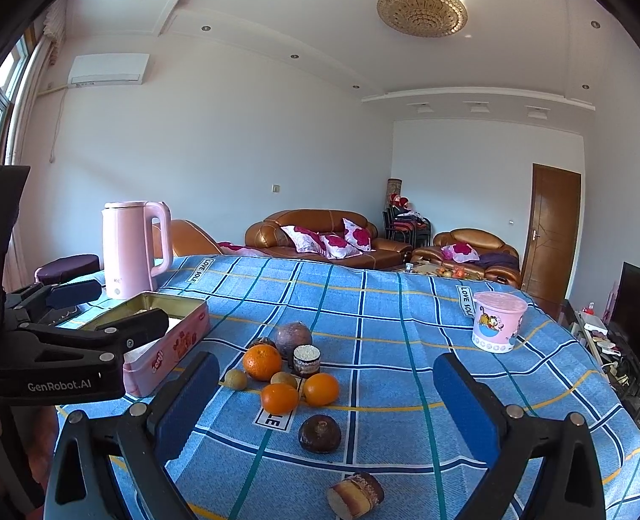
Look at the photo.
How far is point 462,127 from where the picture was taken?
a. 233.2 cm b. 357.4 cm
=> b. 357.4 cm
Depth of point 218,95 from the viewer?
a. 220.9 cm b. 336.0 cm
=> a. 220.9 cm
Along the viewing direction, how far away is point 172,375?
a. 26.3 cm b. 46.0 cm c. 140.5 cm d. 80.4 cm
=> a. 26.3 cm
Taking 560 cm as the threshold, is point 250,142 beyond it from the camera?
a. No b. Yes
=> a. No
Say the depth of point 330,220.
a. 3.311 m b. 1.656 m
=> a. 3.311 m
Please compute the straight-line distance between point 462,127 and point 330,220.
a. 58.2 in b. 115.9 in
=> b. 115.9 in
